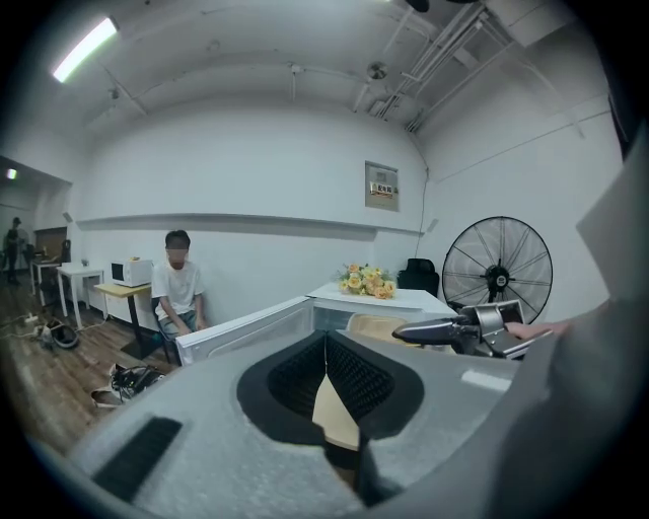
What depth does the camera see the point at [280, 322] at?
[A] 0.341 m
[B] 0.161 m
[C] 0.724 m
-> [A]
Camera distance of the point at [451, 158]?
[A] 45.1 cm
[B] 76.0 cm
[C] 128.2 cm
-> [C]
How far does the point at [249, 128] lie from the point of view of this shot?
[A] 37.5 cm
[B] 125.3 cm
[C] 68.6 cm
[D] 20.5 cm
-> [B]
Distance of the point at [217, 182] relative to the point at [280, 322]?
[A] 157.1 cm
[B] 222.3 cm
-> [A]
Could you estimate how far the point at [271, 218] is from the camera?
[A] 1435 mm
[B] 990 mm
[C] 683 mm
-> [A]
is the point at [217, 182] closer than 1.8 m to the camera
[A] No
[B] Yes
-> [B]
